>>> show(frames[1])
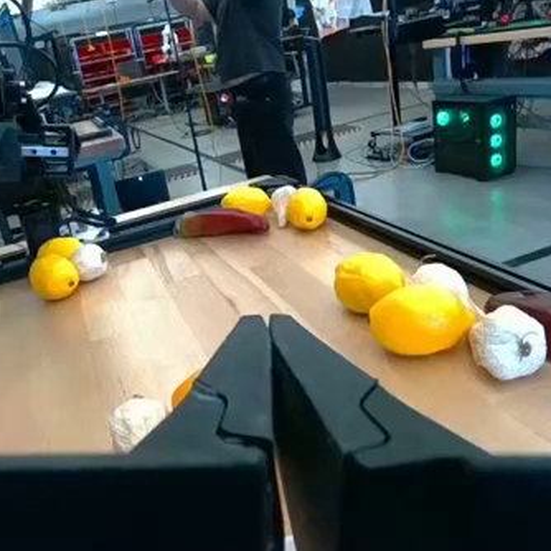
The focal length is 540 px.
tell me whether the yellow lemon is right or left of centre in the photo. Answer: left
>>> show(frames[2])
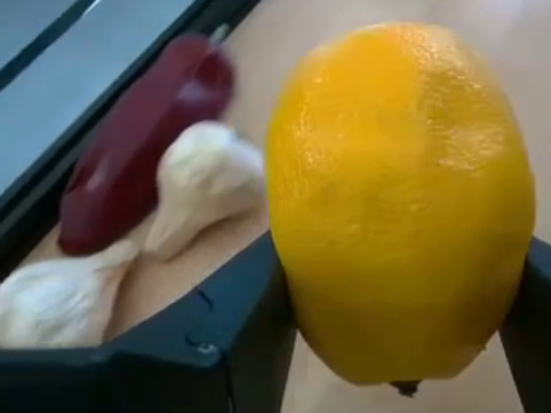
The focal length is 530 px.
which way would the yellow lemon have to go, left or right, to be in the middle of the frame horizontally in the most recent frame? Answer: left
